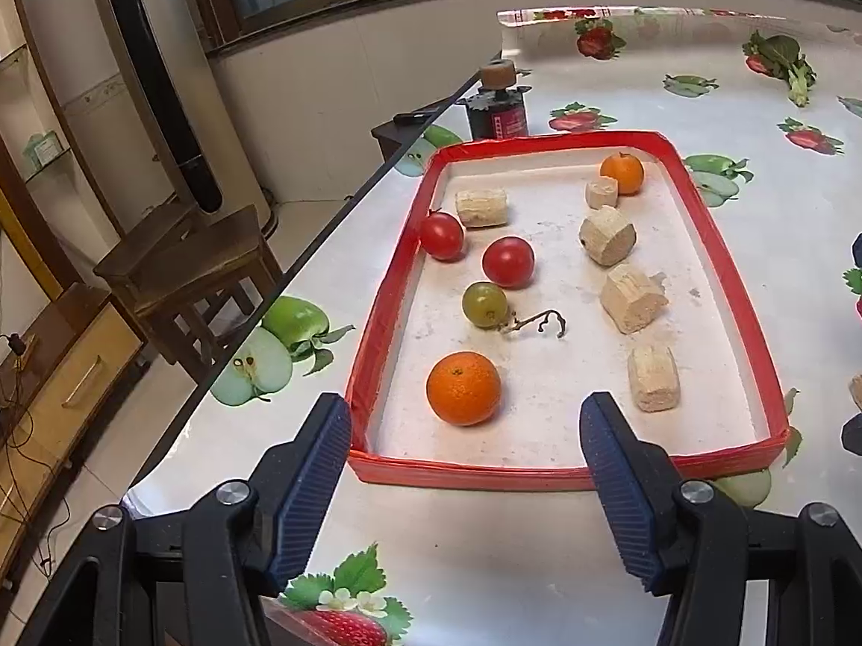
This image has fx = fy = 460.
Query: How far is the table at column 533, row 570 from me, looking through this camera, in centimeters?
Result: 16.3
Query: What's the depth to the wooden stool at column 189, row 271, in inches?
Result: 39.1
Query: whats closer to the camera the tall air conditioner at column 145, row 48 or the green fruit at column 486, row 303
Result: green fruit
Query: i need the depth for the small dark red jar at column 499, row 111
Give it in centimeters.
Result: 41.1
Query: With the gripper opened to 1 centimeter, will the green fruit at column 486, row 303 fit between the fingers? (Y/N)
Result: N
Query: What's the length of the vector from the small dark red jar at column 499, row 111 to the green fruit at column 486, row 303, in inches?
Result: 9.1
